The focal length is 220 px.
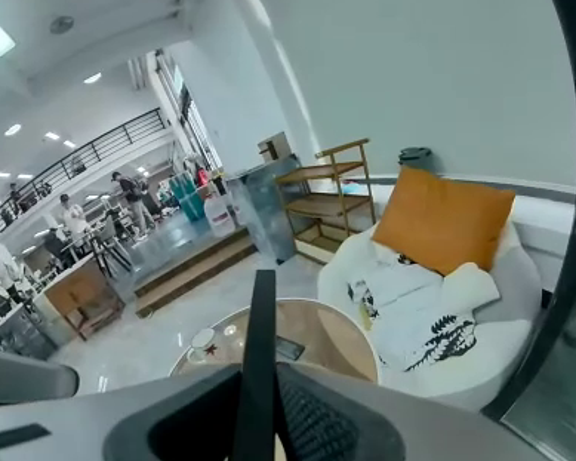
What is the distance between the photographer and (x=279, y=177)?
5.565 feet

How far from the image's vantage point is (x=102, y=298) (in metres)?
1.976

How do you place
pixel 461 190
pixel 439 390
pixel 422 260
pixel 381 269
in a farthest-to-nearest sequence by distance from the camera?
pixel 381 269, pixel 422 260, pixel 461 190, pixel 439 390

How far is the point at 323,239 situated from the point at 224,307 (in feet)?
3.250

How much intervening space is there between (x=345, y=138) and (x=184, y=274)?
199.7 cm

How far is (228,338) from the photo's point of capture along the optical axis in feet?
2.142

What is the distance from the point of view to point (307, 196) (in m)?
1.811

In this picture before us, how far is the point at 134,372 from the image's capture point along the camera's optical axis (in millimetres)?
1158

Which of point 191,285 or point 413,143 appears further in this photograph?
point 191,285

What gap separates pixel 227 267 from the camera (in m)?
2.209

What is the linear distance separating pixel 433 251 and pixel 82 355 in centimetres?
303.9

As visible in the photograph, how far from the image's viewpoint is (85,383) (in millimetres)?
1140

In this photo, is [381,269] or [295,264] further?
[295,264]

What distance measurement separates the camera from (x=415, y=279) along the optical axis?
2.867ft

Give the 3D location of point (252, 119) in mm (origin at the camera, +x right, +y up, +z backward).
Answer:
(-343, 1139, -2177)

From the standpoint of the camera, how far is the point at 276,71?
5.366 ft

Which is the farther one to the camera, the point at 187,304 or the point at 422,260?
the point at 187,304

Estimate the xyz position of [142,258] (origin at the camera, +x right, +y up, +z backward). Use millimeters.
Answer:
(-2212, -389, -2980)

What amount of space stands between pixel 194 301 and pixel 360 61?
7.134 ft

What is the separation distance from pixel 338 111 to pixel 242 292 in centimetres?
153.9

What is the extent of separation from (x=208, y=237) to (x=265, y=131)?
144.7 cm

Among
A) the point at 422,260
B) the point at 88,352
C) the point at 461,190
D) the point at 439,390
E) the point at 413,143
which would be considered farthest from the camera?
the point at 88,352

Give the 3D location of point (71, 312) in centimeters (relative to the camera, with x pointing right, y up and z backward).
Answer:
(-233.1, -82.1, -167.0)
